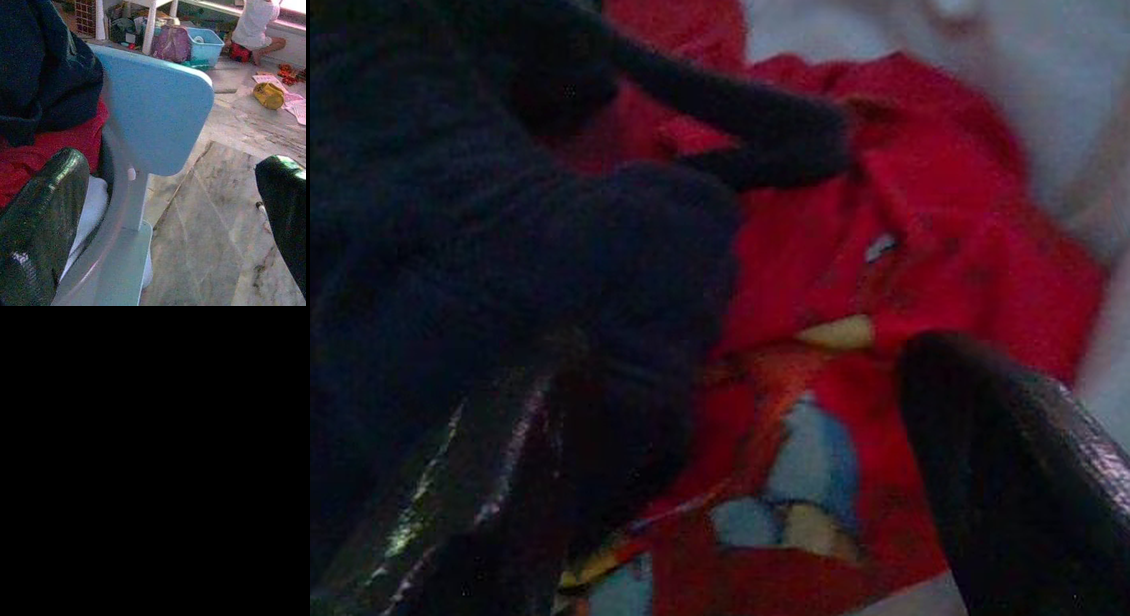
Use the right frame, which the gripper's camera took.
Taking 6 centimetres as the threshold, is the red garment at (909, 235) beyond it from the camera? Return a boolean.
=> True
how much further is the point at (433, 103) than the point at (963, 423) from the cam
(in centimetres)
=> Around 3.3 centimetres, I think.
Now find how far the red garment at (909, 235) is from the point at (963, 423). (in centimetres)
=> Roughly 4.5 centimetres.
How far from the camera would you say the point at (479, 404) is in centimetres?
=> 7.2 centimetres.
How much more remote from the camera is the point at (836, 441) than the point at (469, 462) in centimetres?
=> 4.0 centimetres behind.
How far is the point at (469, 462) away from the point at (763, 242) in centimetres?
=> Estimated: 7.2 centimetres.
